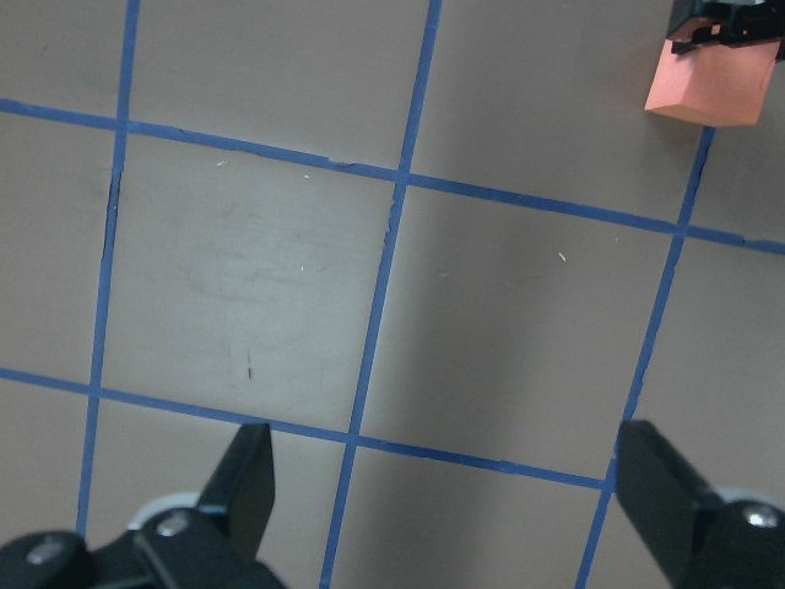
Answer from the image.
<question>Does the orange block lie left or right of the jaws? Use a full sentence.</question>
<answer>Relative to my fingers, the orange block is on my right.</answer>
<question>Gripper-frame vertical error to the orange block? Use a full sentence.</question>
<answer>According to the wrist camera, the orange block sits relative to the claw's center line at 13.2 cm up.</answer>
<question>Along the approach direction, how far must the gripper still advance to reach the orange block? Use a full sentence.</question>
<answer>Along the gripper's pointing direction, the orange block lies ahead of the fingertips by 28.5 cm.</answer>
